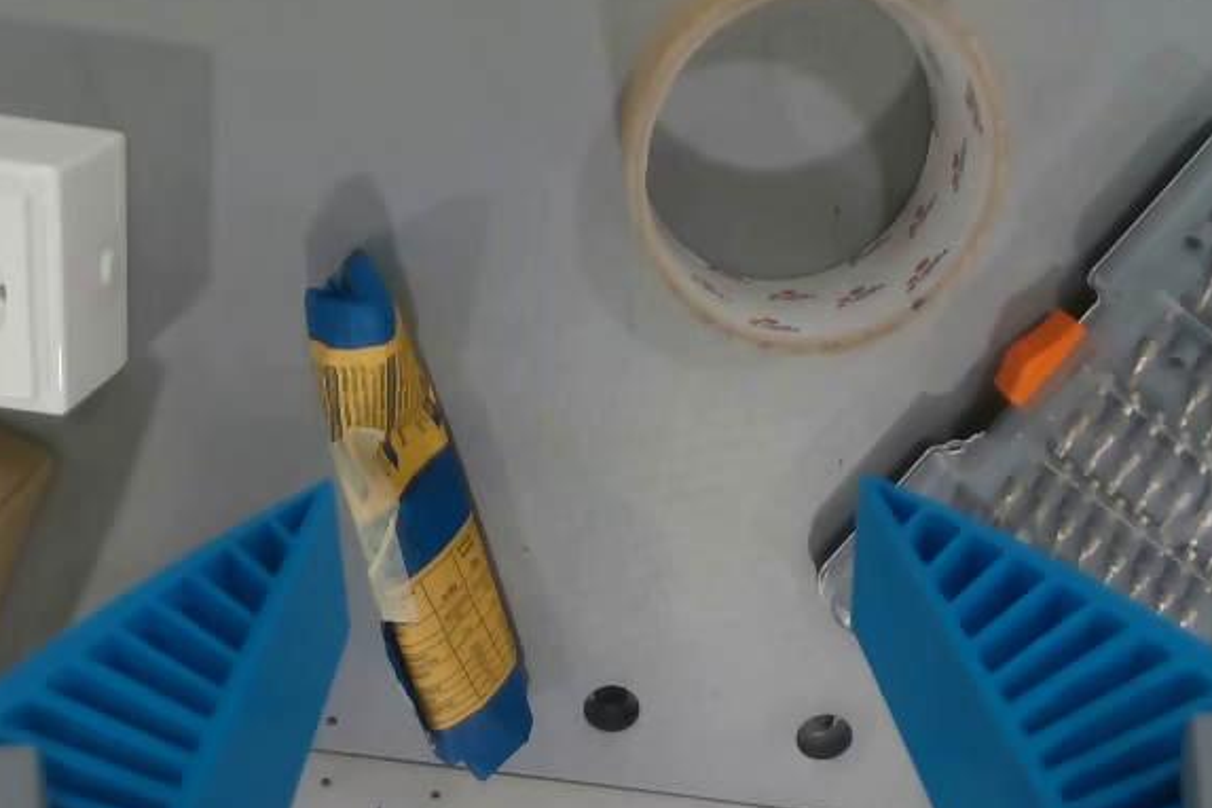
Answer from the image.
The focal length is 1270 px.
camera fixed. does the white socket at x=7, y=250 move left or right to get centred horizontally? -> Right.
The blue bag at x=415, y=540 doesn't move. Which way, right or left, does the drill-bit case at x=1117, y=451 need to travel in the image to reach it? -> Left.
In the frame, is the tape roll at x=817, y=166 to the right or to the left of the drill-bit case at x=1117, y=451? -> Left.
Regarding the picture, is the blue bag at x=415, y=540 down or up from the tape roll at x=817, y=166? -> Down.
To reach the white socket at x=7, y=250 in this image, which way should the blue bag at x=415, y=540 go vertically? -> Up.
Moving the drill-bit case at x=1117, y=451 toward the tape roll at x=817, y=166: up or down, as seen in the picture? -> Up.
